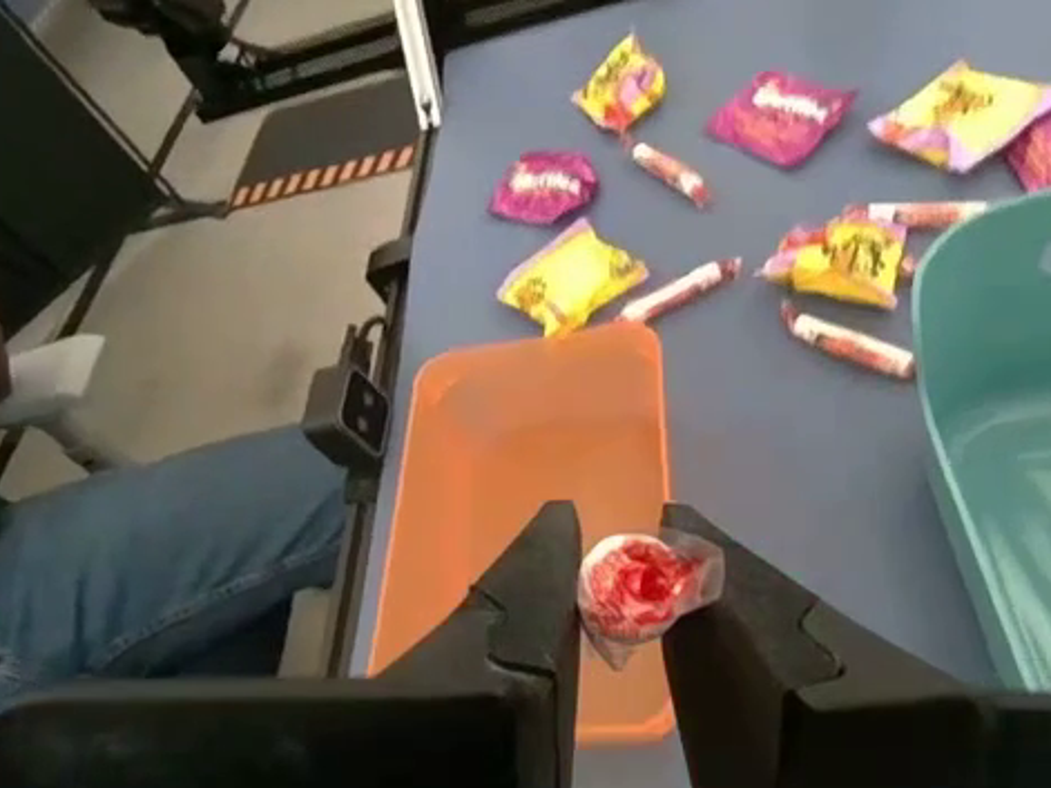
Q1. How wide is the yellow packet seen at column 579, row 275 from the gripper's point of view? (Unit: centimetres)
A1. 6.8 cm.

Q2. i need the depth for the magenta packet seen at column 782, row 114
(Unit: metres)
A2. 0.487 m.

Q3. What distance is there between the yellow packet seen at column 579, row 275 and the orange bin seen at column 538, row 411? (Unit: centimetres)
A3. 9.5 cm.

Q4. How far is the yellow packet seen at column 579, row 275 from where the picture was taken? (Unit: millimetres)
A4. 441 mm.

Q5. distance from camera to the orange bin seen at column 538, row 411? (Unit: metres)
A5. 0.400 m.

